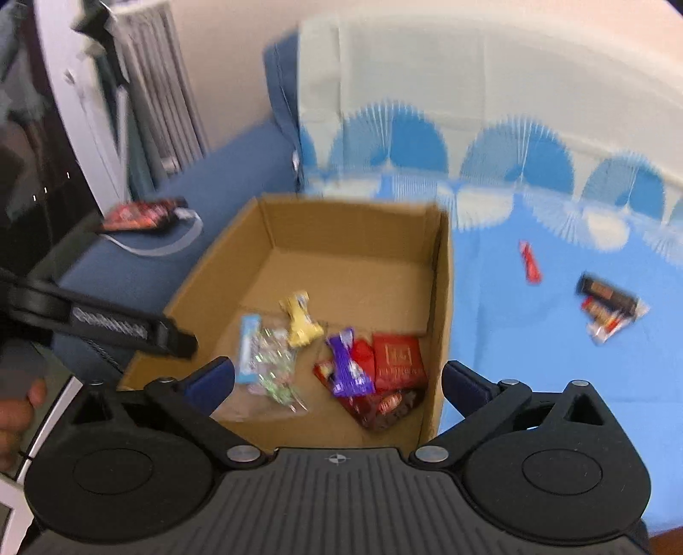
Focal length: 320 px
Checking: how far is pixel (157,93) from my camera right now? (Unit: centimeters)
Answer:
Approximately 71.4 cm
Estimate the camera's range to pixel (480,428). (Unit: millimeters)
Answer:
Approximately 64 mm
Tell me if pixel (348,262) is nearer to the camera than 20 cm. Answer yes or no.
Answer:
No
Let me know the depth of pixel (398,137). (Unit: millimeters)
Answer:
Approximately 613 mm
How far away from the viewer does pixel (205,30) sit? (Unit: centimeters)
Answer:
Approximately 68.2 cm
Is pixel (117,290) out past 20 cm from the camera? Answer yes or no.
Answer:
Yes
